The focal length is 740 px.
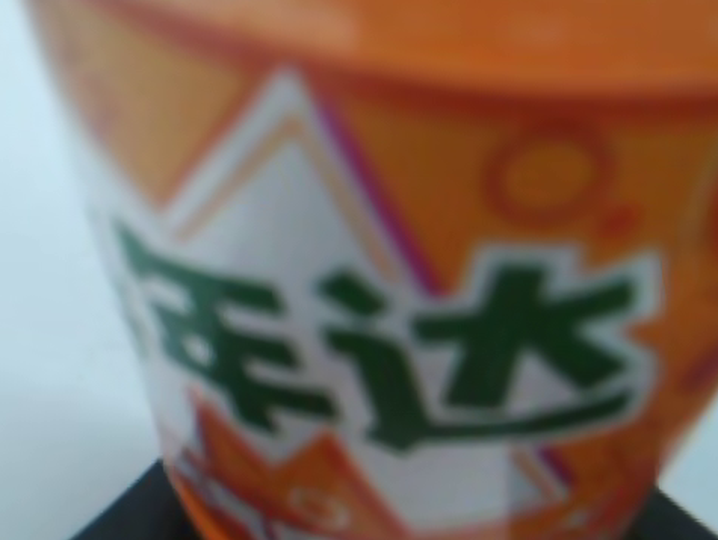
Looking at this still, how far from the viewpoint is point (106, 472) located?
18.0 centimetres

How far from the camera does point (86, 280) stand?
0.700ft

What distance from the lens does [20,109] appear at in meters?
0.25

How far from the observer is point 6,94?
255 millimetres

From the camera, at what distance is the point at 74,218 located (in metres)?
0.23

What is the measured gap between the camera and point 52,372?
196mm

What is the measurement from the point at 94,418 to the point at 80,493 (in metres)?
0.02

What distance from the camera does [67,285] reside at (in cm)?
21.3

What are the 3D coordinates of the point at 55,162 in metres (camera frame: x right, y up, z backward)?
(-0.097, 0.034, -0.239)

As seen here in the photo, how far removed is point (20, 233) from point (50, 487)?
82 mm

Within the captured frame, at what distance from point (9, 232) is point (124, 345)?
0.06 meters

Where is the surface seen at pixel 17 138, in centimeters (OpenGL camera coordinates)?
(-11.1, 4.3, -24.5)

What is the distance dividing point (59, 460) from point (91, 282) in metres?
0.05

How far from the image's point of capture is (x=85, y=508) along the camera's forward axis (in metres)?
0.17
